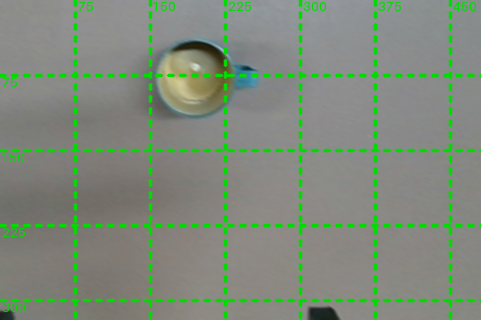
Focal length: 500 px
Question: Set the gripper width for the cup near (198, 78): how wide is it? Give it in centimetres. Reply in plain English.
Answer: Close to 9.4 centimeters.

